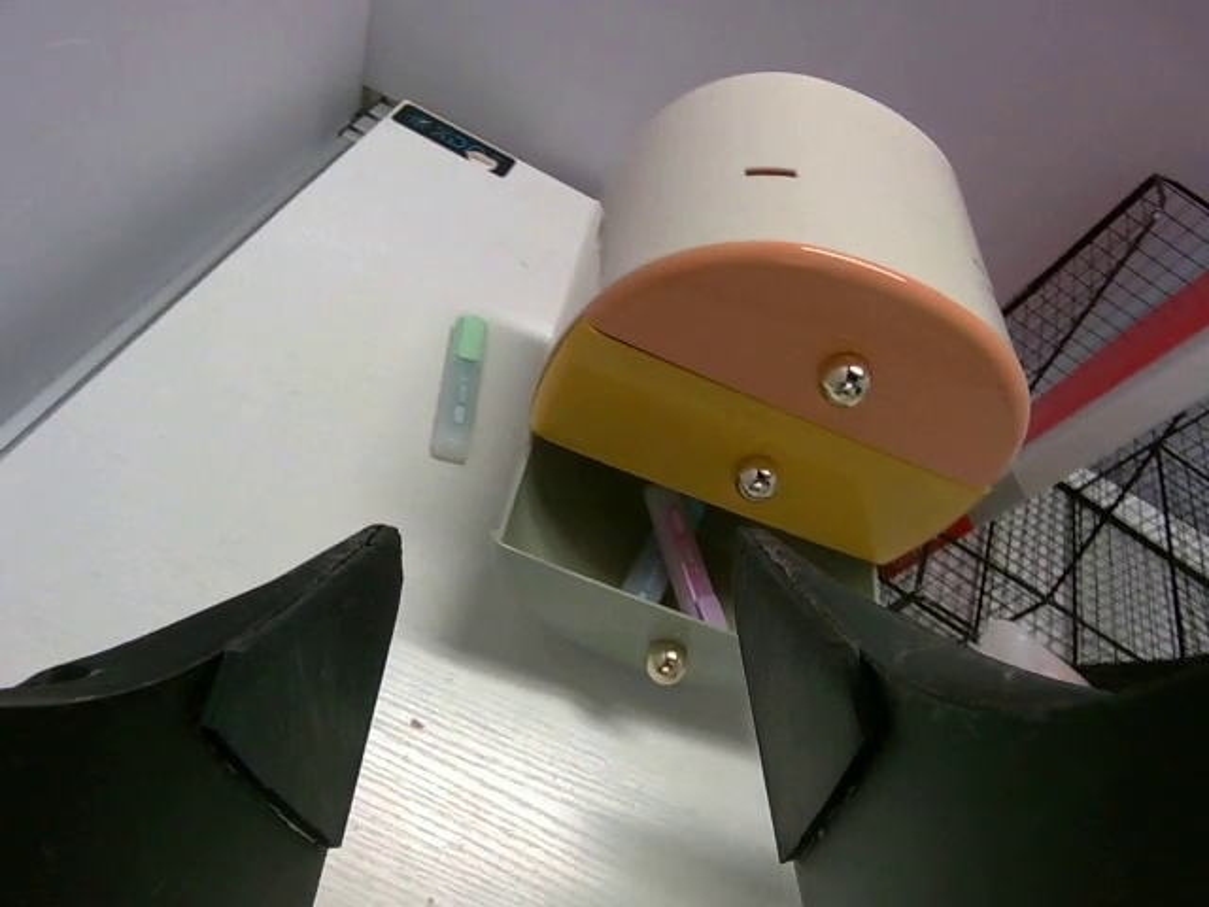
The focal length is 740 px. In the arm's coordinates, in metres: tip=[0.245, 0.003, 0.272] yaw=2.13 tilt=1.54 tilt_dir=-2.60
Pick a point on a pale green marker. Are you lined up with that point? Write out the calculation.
Pale green marker: pixel (467, 339)
Going straight down, the gripper lands at: (367, 812)
Offset right in the image ≈ 0.011 m
Offset up in the image ≈ 0.300 m
Image right, in the arm's axes = (cos(yaw), sin(yaw)) = (cos(2.13), sin(2.13)) = (-0.531, 0.848)
Image up, in the arm's axes = (-sin(yaw), cos(yaw)) = (-0.848, -0.531)
Move = offset right × image right + offset up × image up = 0.011 × (-0.531, 0.848) + 0.300 × (-0.848, -0.531) = (-0.260, -0.150) m
Goal = tip + move = (0.245, 0.003) + (-0.260, -0.150) = (-0.015, -0.147) m
Length of the move = √((-0.260)² + (-0.150)²) = 0.300 m
Lined up (within 0.02 m)? 0.300 ≥ 0.02, so no
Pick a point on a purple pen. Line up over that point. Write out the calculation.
Purple pen: pixel (690, 590)
Going straight down, the gripper lands at: (367, 812)
Offset right in the image ≈ 0.153 m
Offset up in the image ≈ 0.120 m
Image right, in the arm's axes = (cos(yaw), sin(yaw)) = (cos(2.13), sin(2.13)) = (-0.531, 0.848)
Image up, in the arm's axes = (-sin(yaw), cos(yaw)) = (-0.848, -0.531)
Move = offset right × image right + offset up × image up = 0.153 × (-0.531, 0.848) + 0.120 × (-0.848, -0.531) = (-0.183, 0.066) m
Goal = tip + move = (0.245, 0.003) + (-0.183, 0.066) = (0.062, 0.069) m
Length of the move = √((-0.183)² + 0.066²) = 0.195 m
Lined up already (within 0.02 m)? 0.195 ≥ 0.02, so no
